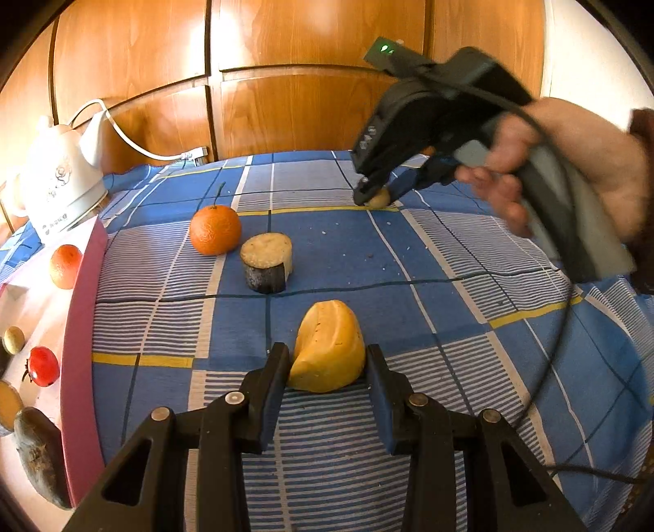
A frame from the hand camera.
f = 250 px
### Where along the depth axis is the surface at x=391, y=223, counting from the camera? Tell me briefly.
Around 227 millimetres.

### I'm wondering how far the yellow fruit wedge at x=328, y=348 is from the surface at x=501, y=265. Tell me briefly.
approx 192 millimetres

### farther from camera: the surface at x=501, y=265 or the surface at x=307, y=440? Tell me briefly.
The surface at x=501, y=265 is the more distant one.

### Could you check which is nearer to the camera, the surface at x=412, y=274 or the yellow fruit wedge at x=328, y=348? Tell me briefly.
The yellow fruit wedge at x=328, y=348.

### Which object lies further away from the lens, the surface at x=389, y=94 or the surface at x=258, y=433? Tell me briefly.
The surface at x=389, y=94.

